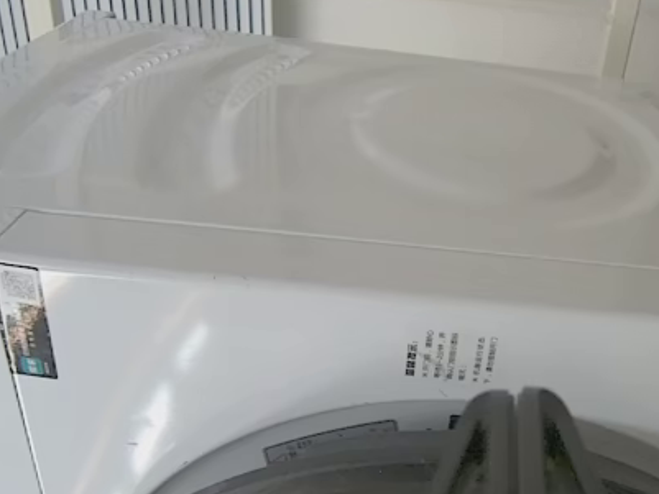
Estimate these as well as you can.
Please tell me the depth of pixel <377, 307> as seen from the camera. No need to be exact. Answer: ~16 inches
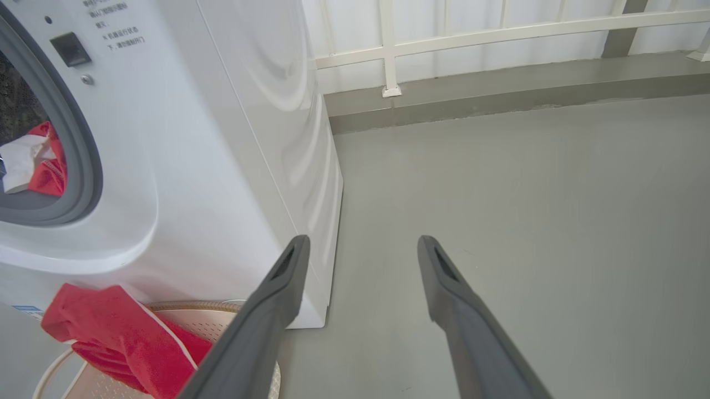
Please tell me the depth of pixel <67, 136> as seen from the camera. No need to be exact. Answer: ~10 inches
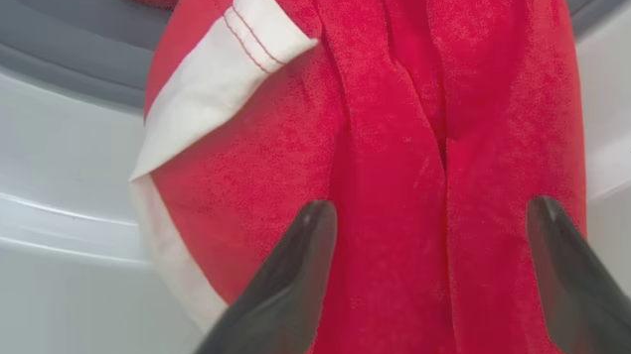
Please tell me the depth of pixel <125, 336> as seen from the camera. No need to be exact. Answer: ~12 inches
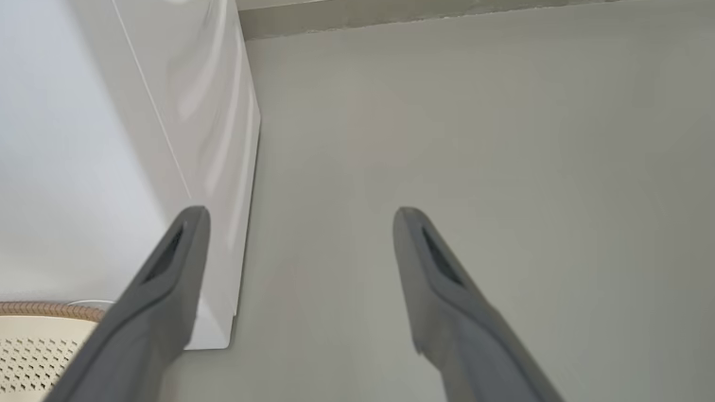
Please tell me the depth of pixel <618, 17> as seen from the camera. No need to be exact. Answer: ~41 inches
